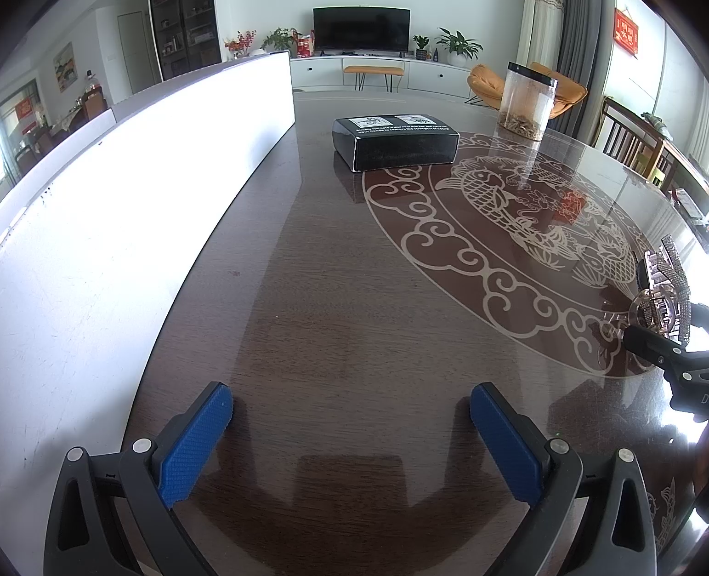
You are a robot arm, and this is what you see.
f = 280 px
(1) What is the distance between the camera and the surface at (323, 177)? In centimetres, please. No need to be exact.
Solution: Its depth is about 22cm.
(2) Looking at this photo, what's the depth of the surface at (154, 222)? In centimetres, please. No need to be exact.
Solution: The surface at (154, 222) sits about 12cm away.
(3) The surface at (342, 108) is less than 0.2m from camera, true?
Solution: No
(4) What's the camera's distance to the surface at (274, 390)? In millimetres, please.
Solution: Estimated at 113mm.
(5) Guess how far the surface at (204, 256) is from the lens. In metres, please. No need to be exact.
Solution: Its depth is about 0.16m.
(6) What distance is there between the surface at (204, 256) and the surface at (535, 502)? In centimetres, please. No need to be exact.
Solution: About 20cm apart.
